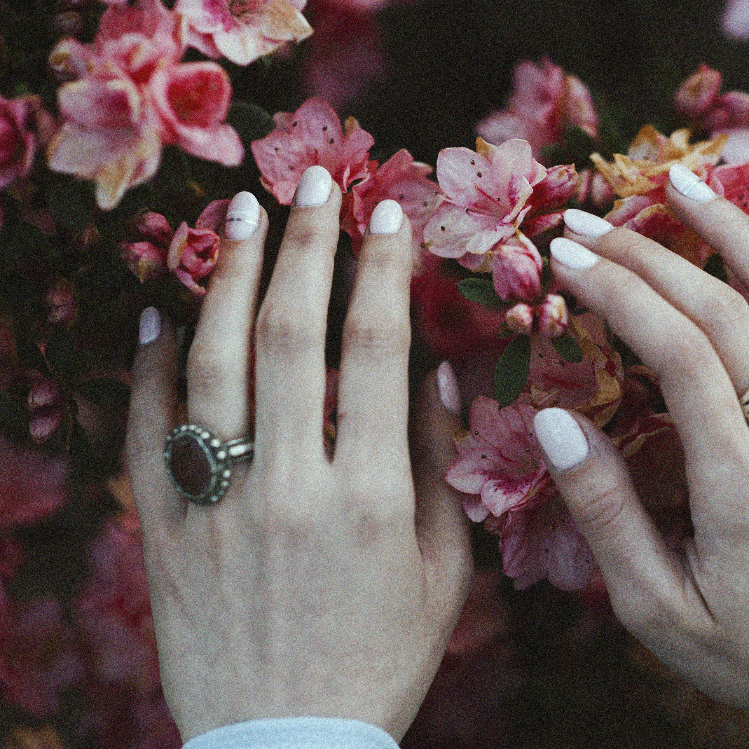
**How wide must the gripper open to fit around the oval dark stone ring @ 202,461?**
roughly 21 millimeters

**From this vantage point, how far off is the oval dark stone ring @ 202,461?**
roughly 306 millimeters

